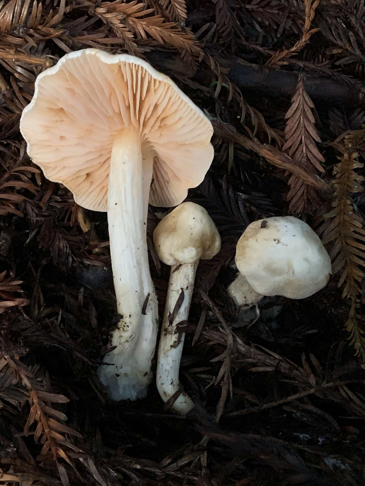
<question>Can I get the width of the white mushroom stem at <131, 270>? Report lengths in cm. A rough figure will do.</question>
<answer>1 cm</answer>
<question>Distance from the white convex cap at <283, 257> to the mushroom at <120, 175>?
1: 6 cm
2: 11 cm</question>
<answer>1</answer>
<question>how long is the thing, the white mushroom stem at <131, 270>
1: 9 cm
2: 30 cm
3: 16 cm</question>
<answer>1</answer>
